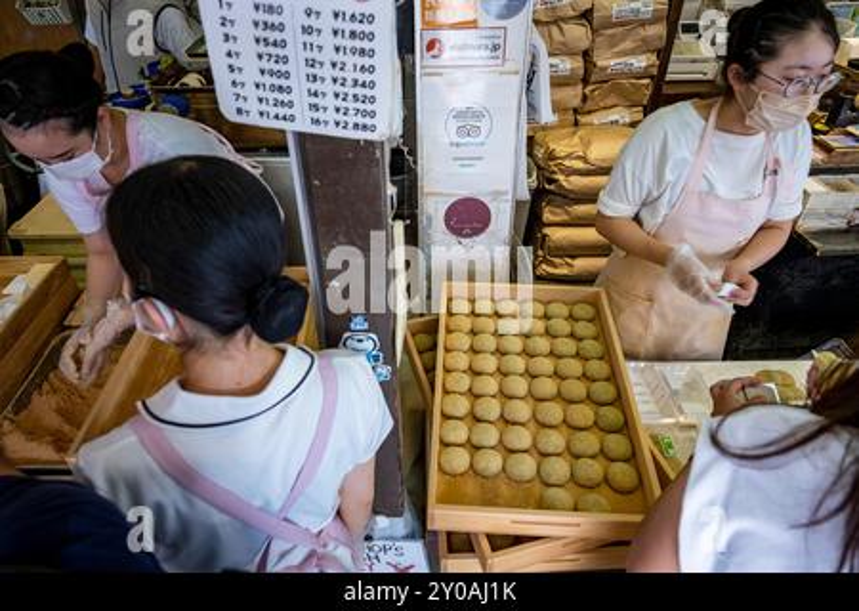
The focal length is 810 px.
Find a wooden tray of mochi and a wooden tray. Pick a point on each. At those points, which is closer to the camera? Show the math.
Wooden tray of mochi: at (554, 386), depth ≈ 153.5 cm
Wooden tray: at (523, 499), depth ≈ 134.4 cm
Depths: 134.4 < 153.5
Closer to the camera: wooden tray
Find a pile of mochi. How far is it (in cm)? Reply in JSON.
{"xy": [533, 401], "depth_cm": 152.6}
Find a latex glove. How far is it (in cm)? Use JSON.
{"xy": [104, 338], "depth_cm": 143.1}
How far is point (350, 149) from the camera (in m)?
1.14
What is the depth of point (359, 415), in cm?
108.7
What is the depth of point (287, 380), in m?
1.02
